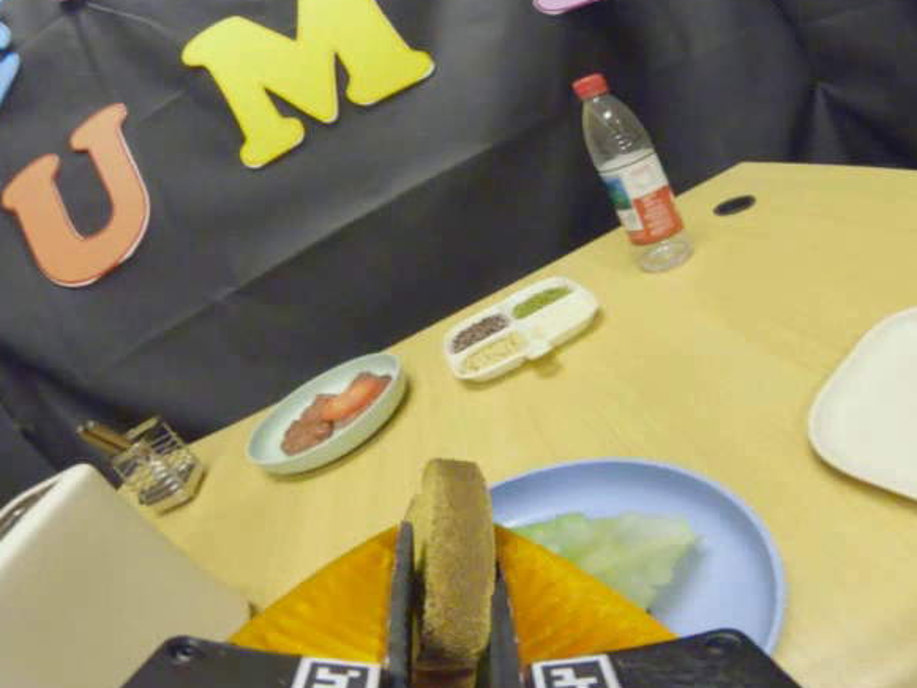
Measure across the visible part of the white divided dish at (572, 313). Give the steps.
Real size ≈ 16.7 cm
Edge pixels: (448, 363), (592, 293)
Size in pixels = sqrt((592 - 448)^2 + (363 - 293)^2) = 160 px
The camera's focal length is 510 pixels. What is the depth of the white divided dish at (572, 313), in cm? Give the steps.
Depth = focal length * real size / size in pixels = 510 * 16.7 / 160 = 53.2 cm
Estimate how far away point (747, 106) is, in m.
0.780
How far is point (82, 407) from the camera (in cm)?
75.1
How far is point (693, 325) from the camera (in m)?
0.386
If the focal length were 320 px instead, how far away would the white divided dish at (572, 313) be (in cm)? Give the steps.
Depth = focal length * real size / size in pixels = 320 * 16.7 / 160 = 33.4 cm
